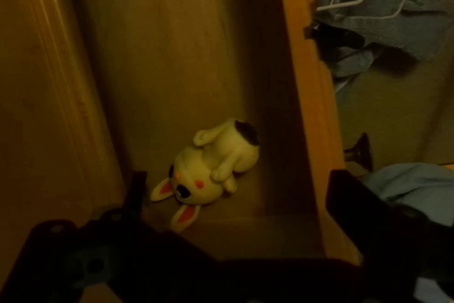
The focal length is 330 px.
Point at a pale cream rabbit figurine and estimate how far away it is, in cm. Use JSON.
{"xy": [203, 171], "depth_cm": 30.7}
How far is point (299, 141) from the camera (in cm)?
31.5
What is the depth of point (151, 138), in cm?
37.0
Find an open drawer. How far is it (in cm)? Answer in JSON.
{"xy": [305, 89], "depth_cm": 19.0}
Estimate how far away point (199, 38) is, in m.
0.326
